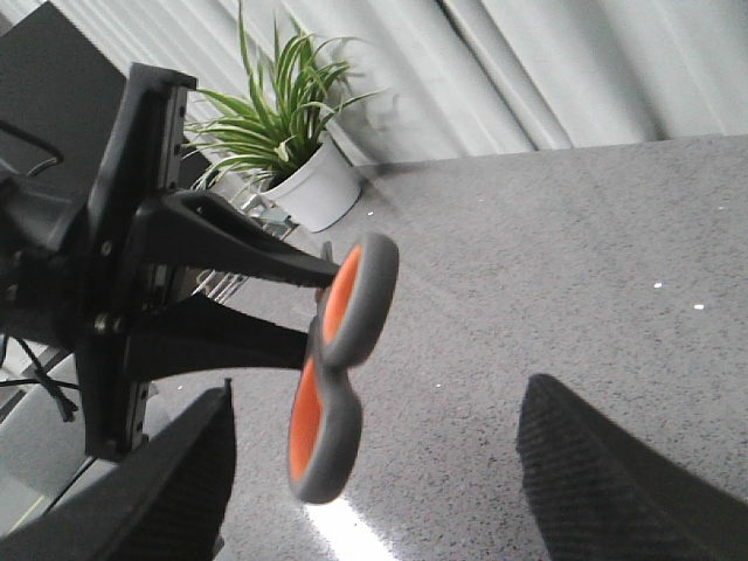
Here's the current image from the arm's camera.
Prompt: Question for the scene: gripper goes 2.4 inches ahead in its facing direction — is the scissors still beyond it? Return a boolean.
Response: false

